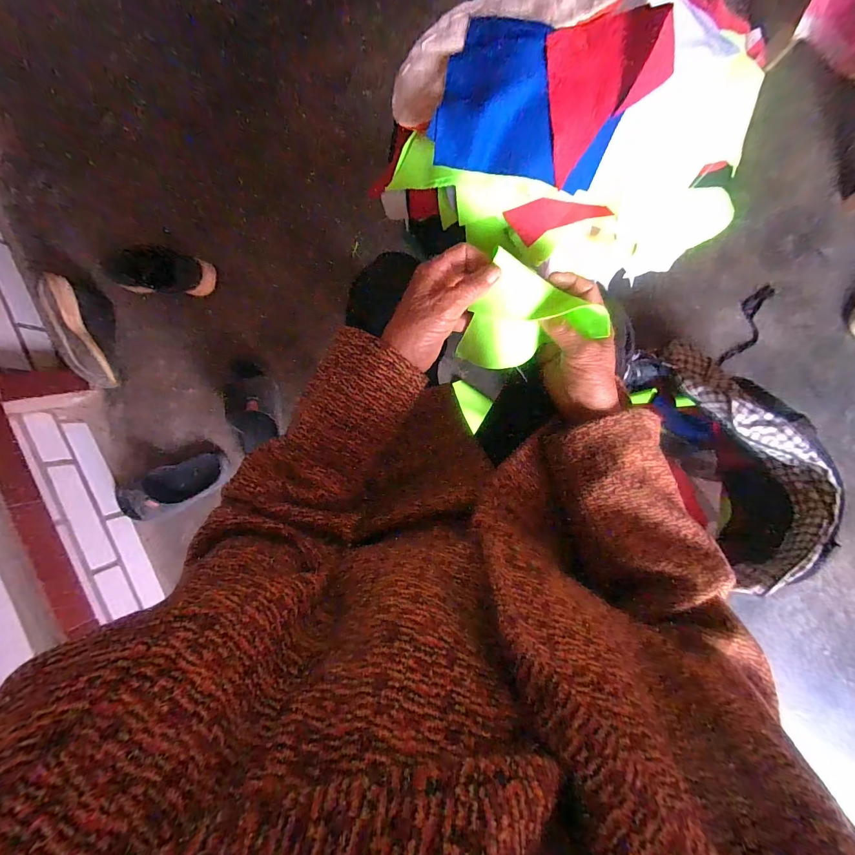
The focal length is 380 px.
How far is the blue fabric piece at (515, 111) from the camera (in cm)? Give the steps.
Opposite edges: (444, 91), (617, 123)
Real size ≈ 15.8 cm
Size in pixels = √((617 − 444)² + (123 − 91)²) = 176 px
Distance from the camera = focal length × real size ÷ size in pixels = 380 × 15.8 ÷ 176 = 34.1 cm
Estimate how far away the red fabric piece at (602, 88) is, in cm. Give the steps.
Opposite edges: (561, 29), (561, 187)
Real size ≈ 13.3 cm
Size in pixels = 187 − 29 = 158 px
Distance from the camera = focal length × real size ÷ size in pixels = 380 × 13.3 ÷ 158 = 32.0 cm
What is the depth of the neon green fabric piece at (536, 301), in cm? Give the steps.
Opposite edges: (492, 261), (612, 327)
Real size ≈ 12.4 cm
Size in pixels = √((612 − 492)² + (327 − 261)²) = 137 px
Distance from the camera = focal length × real size ÷ size in pixels = 380 × 12.4 ÷ 137 = 34.4 cm
